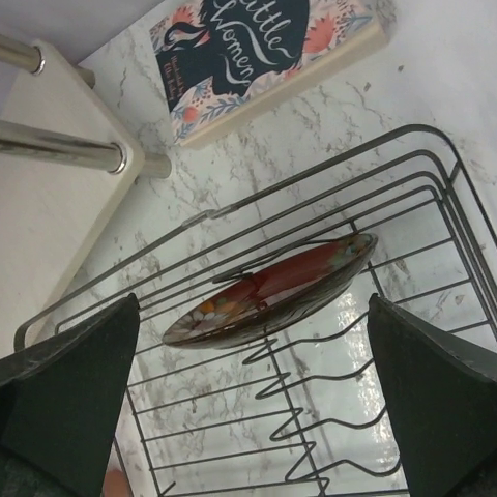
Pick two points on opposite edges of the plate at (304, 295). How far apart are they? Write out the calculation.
Actual span ≈ 13.1 cm
Edge pixels: (163, 342), (367, 261)
Apparent span = sqrt((367 - 163)^2 + (342 - 261)^2) = 219 px
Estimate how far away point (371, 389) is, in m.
0.329
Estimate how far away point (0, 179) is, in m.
0.465
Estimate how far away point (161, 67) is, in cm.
39.2
